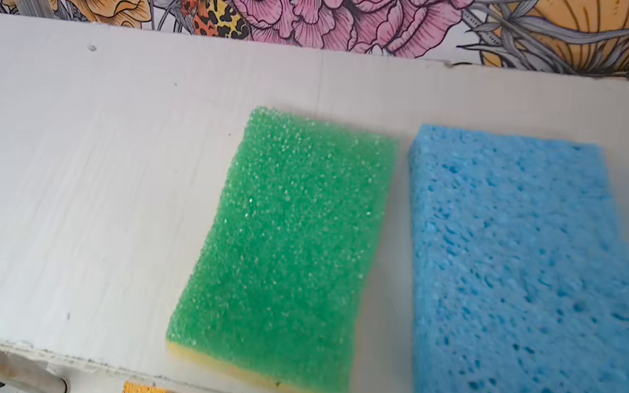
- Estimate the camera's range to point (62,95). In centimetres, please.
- 21.2 centimetres
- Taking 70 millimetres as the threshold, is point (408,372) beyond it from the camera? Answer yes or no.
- yes
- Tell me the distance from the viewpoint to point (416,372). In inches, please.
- 6.0 inches
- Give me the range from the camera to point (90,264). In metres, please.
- 0.156 metres
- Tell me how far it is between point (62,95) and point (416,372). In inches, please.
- 8.8 inches
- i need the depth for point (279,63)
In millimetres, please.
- 253 millimetres
